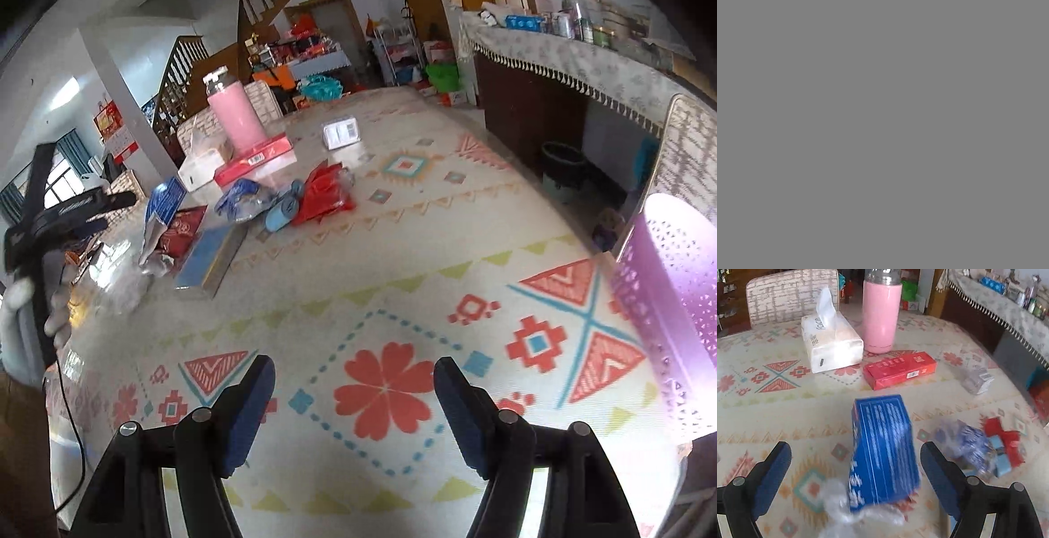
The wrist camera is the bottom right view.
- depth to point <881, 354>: 354 mm
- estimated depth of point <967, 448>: 201 mm
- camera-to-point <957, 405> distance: 294 mm
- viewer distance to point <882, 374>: 281 mm
